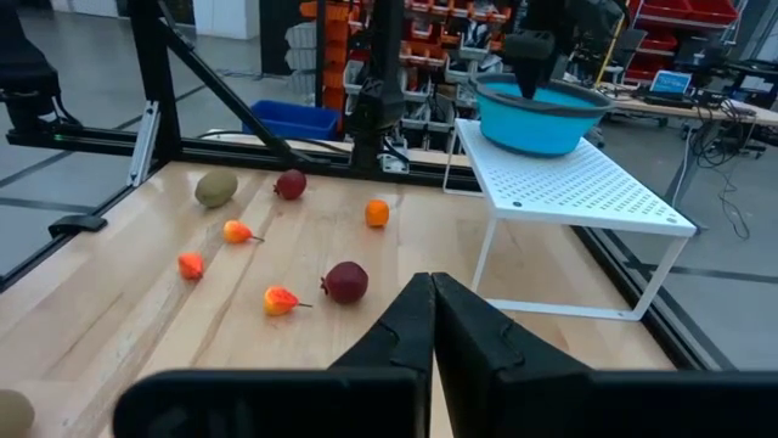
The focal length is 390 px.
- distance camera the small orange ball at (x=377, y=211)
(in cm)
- Relative to the camera, the small orange ball at (x=377, y=211) sits at a depth of 58.8 centimetres.
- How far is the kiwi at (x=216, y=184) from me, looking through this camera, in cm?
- From the lens, the kiwi at (x=216, y=184) is about 58.9 centimetres away.
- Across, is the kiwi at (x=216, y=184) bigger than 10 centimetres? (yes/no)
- no
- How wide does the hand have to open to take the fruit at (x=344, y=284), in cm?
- The breadth of the fruit at (x=344, y=284) is about 4.3 centimetres.
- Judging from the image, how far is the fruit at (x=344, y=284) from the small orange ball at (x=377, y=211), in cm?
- The fruit at (x=344, y=284) and the small orange ball at (x=377, y=211) are 18.0 centimetres apart.
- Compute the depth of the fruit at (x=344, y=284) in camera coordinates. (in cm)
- From where the picture was taken, the fruit at (x=344, y=284) is about 43.2 centimetres away.
